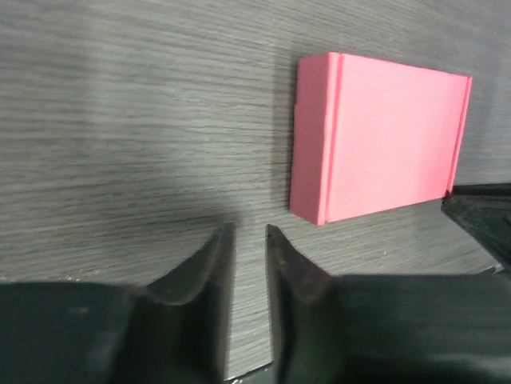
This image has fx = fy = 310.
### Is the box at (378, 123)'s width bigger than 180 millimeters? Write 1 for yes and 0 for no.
0

